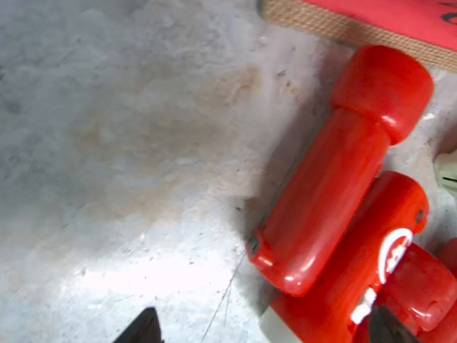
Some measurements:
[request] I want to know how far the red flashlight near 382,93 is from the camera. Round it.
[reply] around 14 centimeters
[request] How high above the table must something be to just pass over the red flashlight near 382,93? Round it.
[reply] around 4 centimeters
